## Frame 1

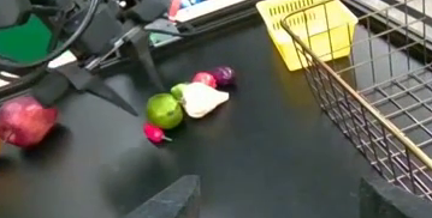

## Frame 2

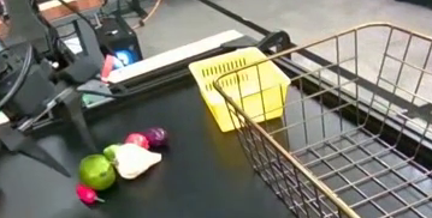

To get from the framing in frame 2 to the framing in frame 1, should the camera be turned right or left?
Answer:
left
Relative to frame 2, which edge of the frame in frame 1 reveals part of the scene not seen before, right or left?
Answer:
left
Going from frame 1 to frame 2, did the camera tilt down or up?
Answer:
up
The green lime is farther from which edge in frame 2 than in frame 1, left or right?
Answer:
right
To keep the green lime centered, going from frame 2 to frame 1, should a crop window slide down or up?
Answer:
up
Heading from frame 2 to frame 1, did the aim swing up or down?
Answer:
down
